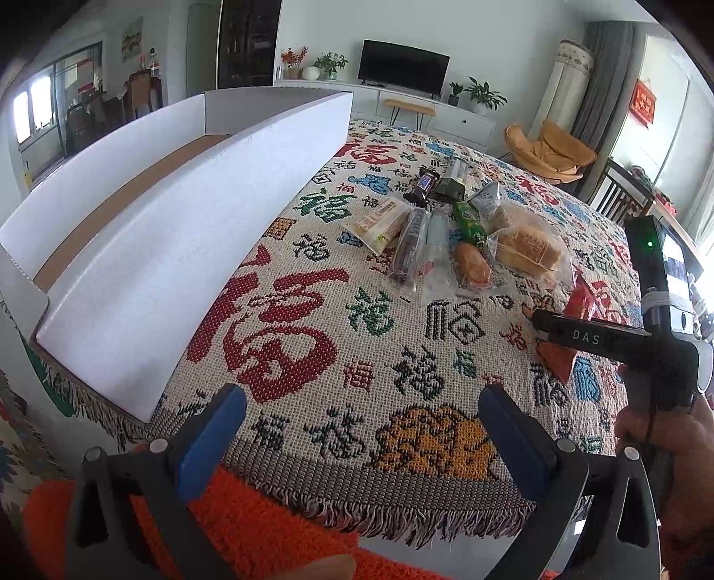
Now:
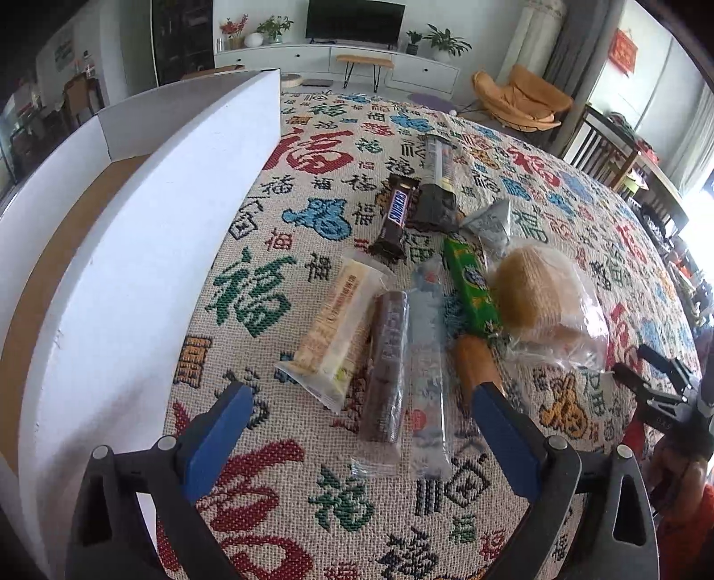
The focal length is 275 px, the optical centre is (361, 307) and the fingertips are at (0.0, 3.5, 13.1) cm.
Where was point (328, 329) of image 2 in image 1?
[376, 217]
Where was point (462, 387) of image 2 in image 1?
[459, 268]
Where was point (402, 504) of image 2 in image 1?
[415, 325]
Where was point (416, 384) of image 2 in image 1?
[428, 255]
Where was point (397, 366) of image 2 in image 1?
[417, 238]
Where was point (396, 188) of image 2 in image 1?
[423, 174]
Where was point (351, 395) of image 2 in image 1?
[385, 257]
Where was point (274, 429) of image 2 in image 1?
[331, 263]
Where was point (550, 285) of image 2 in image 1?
[522, 224]
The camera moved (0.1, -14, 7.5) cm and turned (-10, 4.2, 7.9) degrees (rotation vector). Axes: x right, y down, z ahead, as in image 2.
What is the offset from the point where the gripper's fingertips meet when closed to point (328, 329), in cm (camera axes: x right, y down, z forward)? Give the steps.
Match in image 1: (376, 217)
Lens distortion: small
Without the rotation = (376, 217) rotated by (10, -4.2, -7.9) degrees = (339, 160)
Shift in y = 160 - 329 = -169 px
Pixels from centre = 160 - 307 = -147 px
Depth = (focal length × move down - pixels from centre × move ahead) / shift = (275 × (-14) - (-147) × 7.5) / (-169) = (-3850 - (-1102.5)) / (-169) = -2747.5 / (-169) = 16.3 cm
Right of the camera = (x - centre x) × depth / focal length = (328 - 361) × 16.3 / 275 = -2.0 cm
Down from the camera = (y - centre y) × depth / focal length = (329 - 307) × 16.3 / 275 = 1.3 cm
From the fingertips = (right, down, depth) - fingertips = (-2.0, 1.3, 16.3) - (0.0, 3.5, 13.1) = (-2.0, -2.2, 3.2) cm
Is that point where the fingertips would close? no
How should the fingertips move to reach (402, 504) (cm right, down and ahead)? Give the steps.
Match in image 1: (415, 325)
Lens distortion: too large to triangulate
Depth ≈ 12.7 cm
Right of the camera ≈ 2.4 cm
Down from the camera ≈ 11.3 cm
From the fingertips = (right, down, depth) - fingertips = (2.4, 11.3, 12.7) - (0.0, 3.5, 13.1) = (2.4, 7.8, -0.4) cm
Is that point where the fingertips would close? no
